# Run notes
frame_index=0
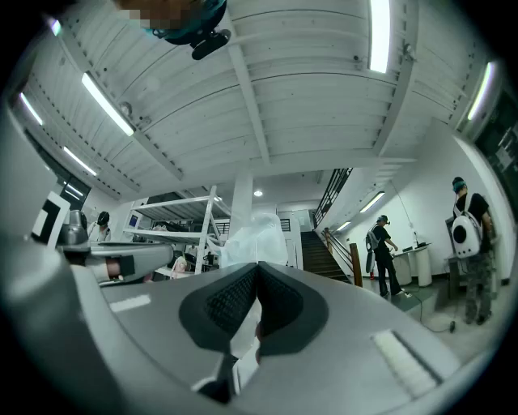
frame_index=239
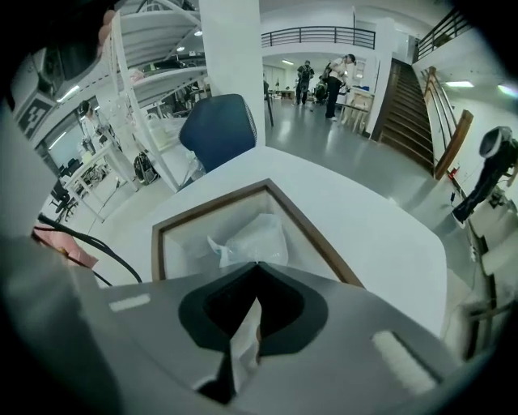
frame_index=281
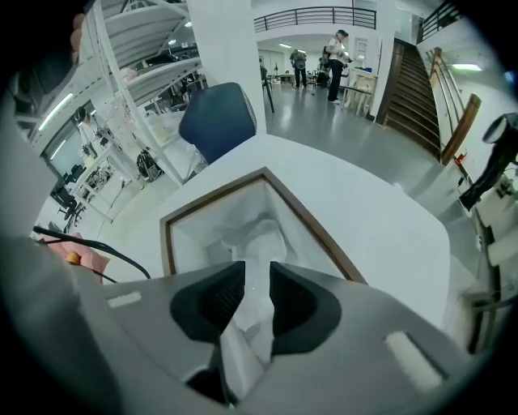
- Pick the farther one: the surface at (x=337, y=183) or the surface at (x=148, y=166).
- The surface at (x=148, y=166)
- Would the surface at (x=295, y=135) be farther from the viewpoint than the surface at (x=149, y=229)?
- Yep
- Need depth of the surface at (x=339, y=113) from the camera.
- 1.52 metres
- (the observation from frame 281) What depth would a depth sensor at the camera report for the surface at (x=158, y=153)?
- 0.57 metres
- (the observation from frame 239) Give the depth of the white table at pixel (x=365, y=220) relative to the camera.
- 0.18 metres
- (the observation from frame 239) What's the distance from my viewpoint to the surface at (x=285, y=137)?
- 1.56 metres
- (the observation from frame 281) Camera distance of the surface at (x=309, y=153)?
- 0.27 metres
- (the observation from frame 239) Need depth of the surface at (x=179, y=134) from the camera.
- 0.56 metres
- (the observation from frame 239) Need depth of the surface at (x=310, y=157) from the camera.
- 1.23 metres
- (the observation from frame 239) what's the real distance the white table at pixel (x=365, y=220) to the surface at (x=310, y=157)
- 1.23 metres
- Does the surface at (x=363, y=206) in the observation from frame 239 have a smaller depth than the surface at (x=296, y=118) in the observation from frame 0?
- Yep
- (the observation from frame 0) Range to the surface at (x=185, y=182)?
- 2.43 metres
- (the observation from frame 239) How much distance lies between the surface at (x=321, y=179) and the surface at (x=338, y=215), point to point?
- 0.09 metres
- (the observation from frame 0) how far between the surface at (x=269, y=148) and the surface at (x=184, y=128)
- 1.36 metres
